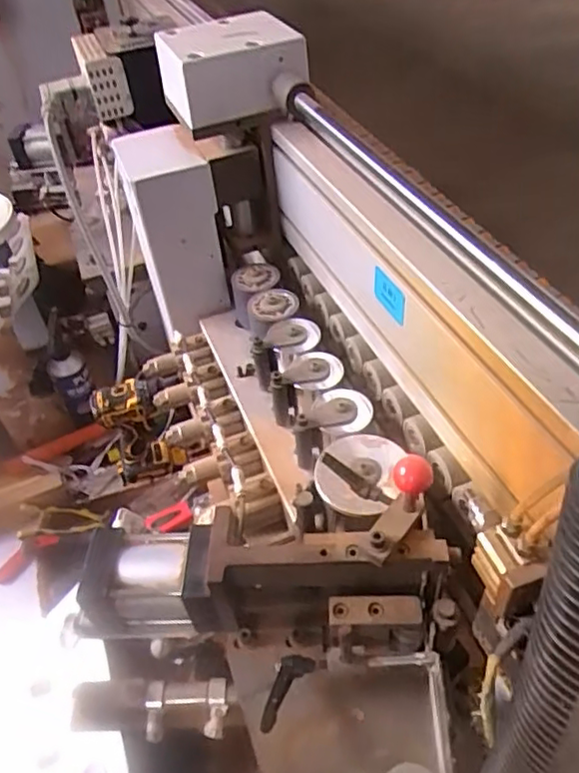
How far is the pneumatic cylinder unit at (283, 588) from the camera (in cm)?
55.4
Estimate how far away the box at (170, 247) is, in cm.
90.7
